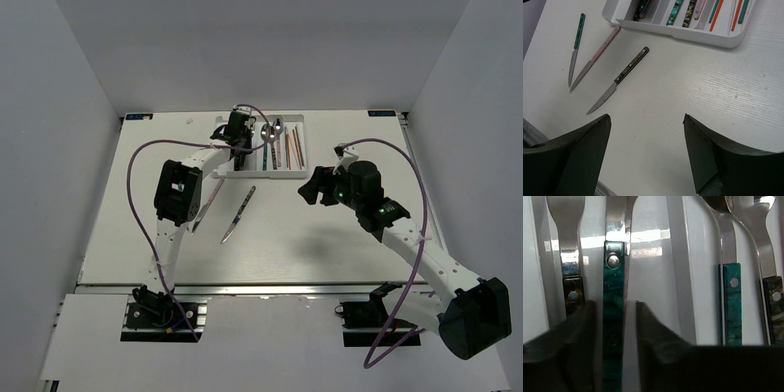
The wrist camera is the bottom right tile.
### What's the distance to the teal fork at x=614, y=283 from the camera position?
About 15.2 cm.

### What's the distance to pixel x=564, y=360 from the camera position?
About 7.2 cm.

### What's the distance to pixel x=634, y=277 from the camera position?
About 16.2 cm.

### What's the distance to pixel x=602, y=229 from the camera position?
About 15.5 cm.

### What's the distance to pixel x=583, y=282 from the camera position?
About 15.6 cm.

